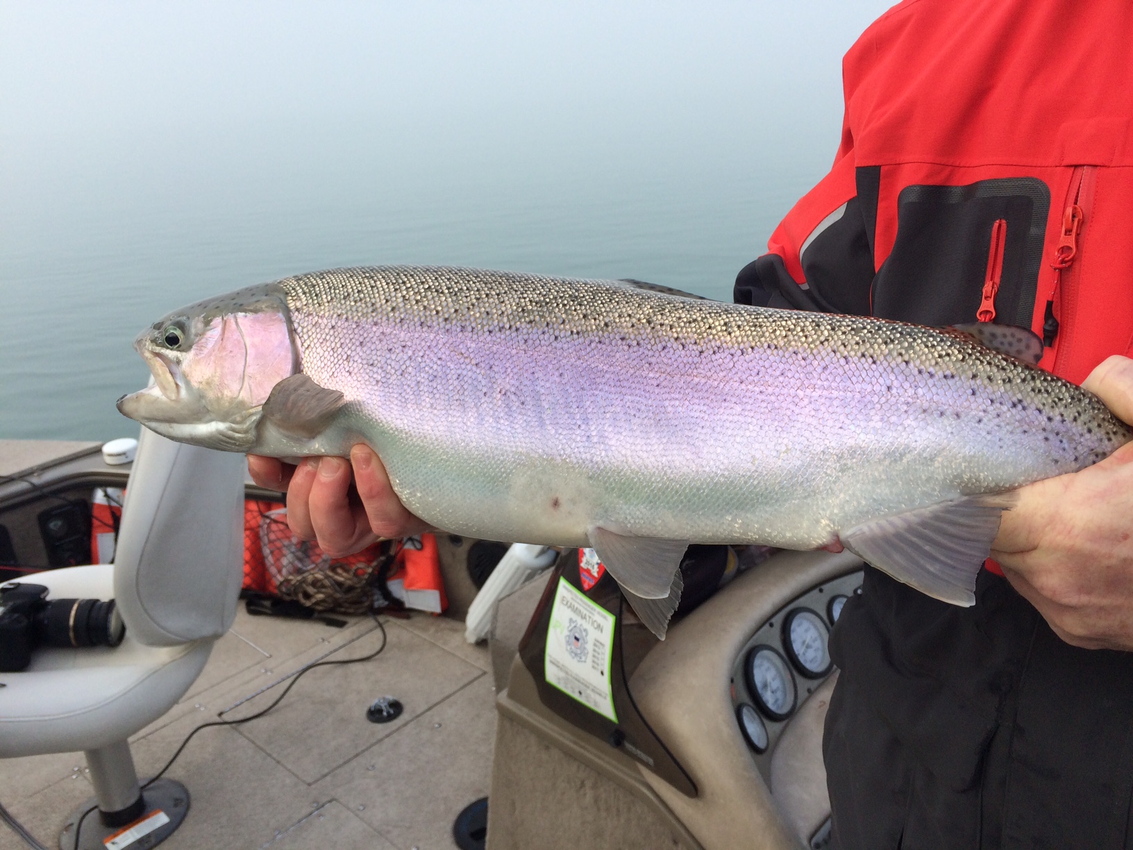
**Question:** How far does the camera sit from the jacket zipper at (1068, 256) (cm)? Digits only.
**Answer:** 79.1

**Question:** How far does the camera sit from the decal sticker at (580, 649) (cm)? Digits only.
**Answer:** 120.3

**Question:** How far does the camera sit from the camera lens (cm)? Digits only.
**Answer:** 150.7

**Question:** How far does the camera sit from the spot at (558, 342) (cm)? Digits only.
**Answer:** 96.4

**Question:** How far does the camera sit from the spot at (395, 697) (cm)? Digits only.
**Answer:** 205.0

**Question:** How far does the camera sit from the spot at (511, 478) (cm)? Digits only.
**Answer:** 94.3

